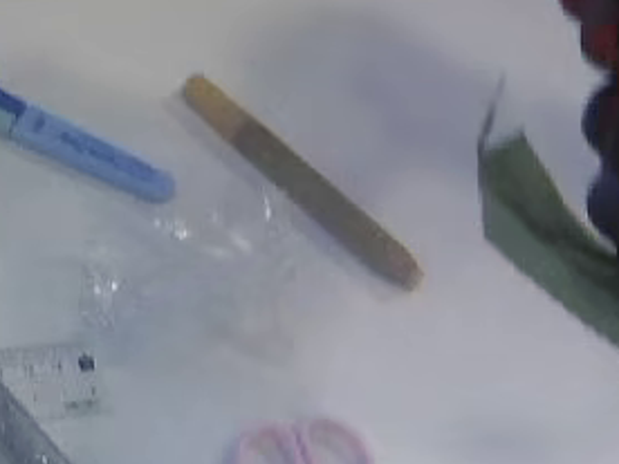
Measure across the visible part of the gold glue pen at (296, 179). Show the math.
Real span ~ 13.1 cm
Edge pixels: (184, 82), (417, 285)
Apparent span = sqrt((417 - 184)**2 + (285 - 82)**2) = 309 px
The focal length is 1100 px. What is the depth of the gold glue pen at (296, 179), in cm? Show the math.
Depth = focal length * real span / apparent span = 1100 * 13.1 / 309 = 46.6 cm
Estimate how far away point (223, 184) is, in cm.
45.3
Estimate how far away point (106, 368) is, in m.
0.388
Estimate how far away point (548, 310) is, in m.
0.455
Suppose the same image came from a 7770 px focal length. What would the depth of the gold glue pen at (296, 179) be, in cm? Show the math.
Depth = focal length * real span / apparent span = 7770 * 13.1 / 309 = 329.4 cm
